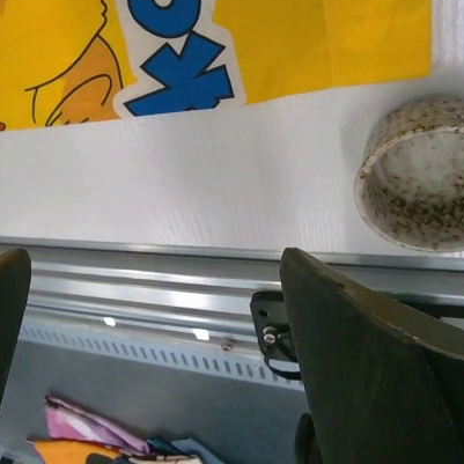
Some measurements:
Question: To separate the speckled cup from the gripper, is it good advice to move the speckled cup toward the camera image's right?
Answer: yes

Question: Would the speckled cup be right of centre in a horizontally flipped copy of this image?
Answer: no

